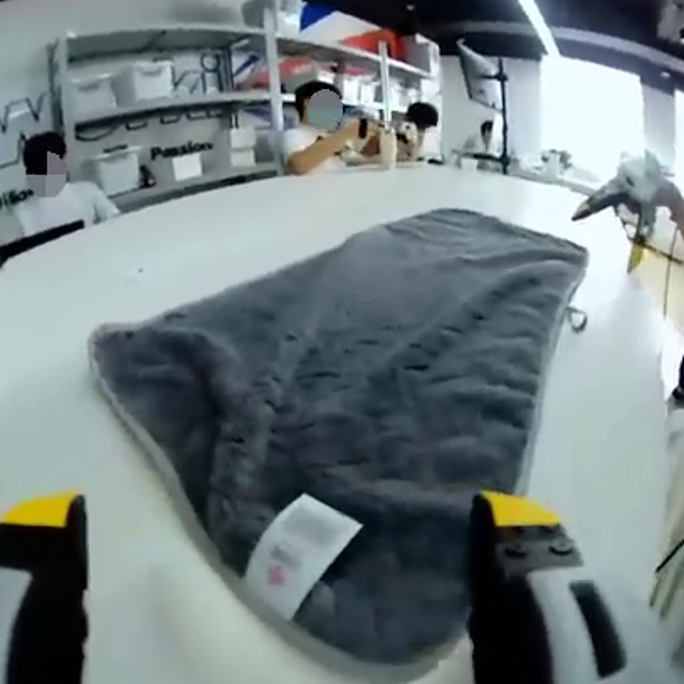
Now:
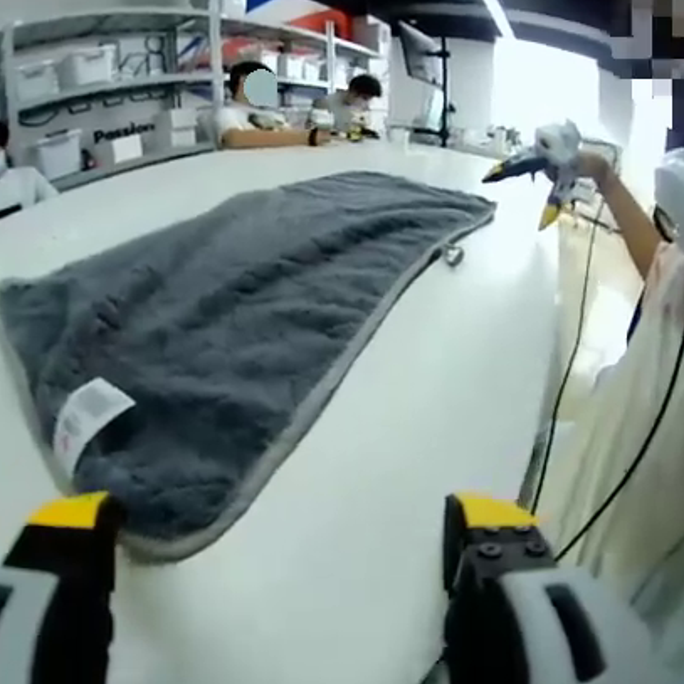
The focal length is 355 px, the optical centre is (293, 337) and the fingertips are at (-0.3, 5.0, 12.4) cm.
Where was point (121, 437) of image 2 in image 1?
[339, 564]
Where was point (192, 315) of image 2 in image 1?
[371, 398]
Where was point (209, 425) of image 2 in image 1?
[439, 542]
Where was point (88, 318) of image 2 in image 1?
[252, 403]
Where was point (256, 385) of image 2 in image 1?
[466, 489]
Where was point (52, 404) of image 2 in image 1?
[242, 523]
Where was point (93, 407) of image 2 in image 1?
[312, 535]
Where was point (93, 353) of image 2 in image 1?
[266, 449]
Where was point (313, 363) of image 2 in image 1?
[508, 460]
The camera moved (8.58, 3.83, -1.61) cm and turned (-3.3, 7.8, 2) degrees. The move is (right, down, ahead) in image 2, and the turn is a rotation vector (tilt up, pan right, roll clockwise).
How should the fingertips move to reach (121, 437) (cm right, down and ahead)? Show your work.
In image 1: (339, 564)
Lens distortion: too large to triangulate
Estimated depth: about 14.7 cm
Right of the camera: about -8.0 cm
Down from the camera: about 4.7 cm
From the fingertips = (right, down, depth) - fingertips = (-8.0, 4.7, 14.7) - (-0.3, 5.0, 12.4) = (-7.7, -0.3, 2.3) cm
If I closed now, would that point be between the fingertips? no
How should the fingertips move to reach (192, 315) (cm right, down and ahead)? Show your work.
In image 1: (371, 398)
Lens distortion: small
With the camera's turn undone = (371, 398) rotated by (3.3, -7.8, -2) degrees = (323, 374)
Shift in x = 323 - 192 = 131 px
Pixels from centre = 323 - 293 = 30 px
Depth = (focal length * move right - pixels from centre * move ahead) / shift = (355 * 8.58 - 30 * (-1.61)) / 131 = (3045.9 - (-48.3)) / 131 = 3094.2 / 131 = 23.6 cm
Right of the camera: about -7.0 cm
Down from the camera: about -1.6 cm
From the fingertips = (right, down, depth) - fingertips = (-7.0, -1.6, 23.6) - (-0.3, 5.0, 12.4) = (-6.7, -6.6, 11.2) cm
If I closed now, would that point be between the fingertips? no
